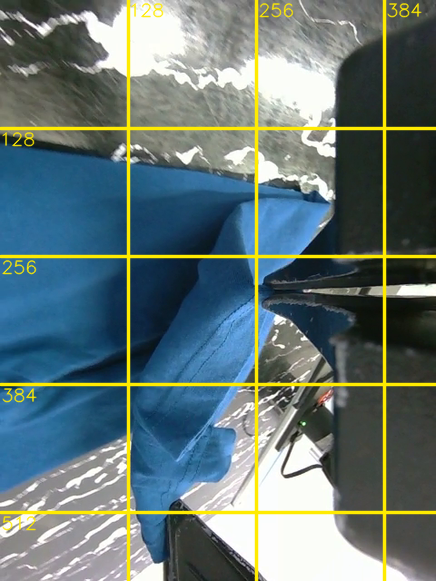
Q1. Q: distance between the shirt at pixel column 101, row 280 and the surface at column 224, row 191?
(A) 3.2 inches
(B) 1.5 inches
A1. (A) 3.2 inches

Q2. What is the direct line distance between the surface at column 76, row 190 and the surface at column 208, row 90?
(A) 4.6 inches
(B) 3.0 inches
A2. (B) 3.0 inches

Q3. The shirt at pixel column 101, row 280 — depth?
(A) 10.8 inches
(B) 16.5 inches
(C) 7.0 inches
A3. (C) 7.0 inches

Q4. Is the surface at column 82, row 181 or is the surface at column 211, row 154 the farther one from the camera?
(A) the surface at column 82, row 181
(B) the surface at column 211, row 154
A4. (B) the surface at column 211, row 154

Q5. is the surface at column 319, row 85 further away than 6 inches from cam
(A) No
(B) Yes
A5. (B) Yes

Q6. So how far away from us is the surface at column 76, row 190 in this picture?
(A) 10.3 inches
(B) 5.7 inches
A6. (B) 5.7 inches

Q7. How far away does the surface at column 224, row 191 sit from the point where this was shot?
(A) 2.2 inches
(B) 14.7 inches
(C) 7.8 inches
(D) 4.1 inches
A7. (C) 7.8 inches

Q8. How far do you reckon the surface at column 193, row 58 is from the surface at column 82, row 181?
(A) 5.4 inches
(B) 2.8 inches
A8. (B) 2.8 inches

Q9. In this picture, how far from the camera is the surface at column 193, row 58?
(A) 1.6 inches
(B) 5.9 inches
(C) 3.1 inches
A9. (B) 5.9 inches

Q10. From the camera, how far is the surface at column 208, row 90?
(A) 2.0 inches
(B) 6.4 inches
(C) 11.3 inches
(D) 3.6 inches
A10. (B) 6.4 inches

